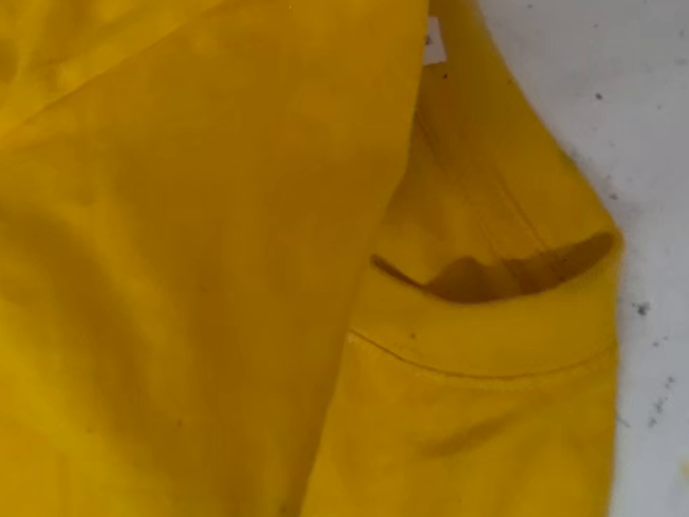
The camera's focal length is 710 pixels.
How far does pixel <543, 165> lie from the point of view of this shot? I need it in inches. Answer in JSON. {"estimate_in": 8.0}
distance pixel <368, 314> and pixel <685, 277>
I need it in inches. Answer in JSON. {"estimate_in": 3.3}
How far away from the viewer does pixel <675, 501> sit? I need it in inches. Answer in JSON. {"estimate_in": 7.9}
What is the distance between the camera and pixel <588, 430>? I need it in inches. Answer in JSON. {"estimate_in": 7.8}
